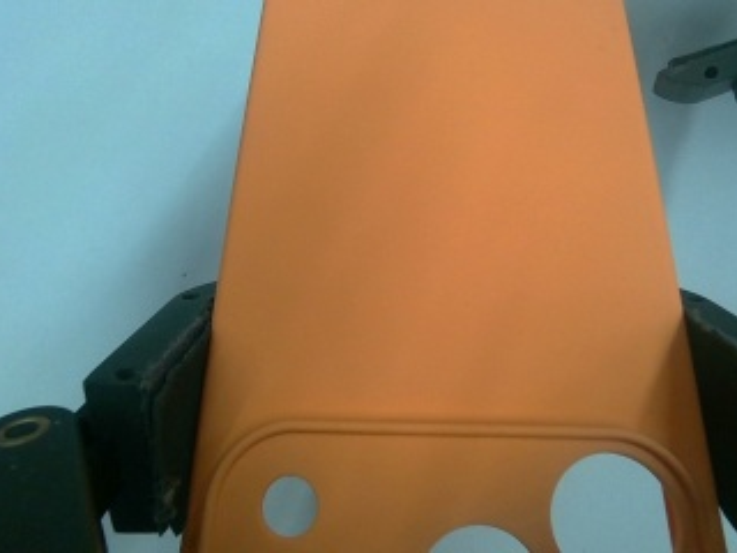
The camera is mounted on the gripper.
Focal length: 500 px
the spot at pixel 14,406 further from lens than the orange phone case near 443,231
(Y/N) Y
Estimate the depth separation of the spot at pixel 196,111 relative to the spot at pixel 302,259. 12.4 centimeters behind.
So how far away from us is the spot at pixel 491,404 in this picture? It's 6.8 centimeters away.
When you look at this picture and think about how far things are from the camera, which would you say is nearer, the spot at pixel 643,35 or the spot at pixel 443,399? Going with the spot at pixel 443,399.
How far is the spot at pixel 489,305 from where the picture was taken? Roughly 7.3 centimeters.
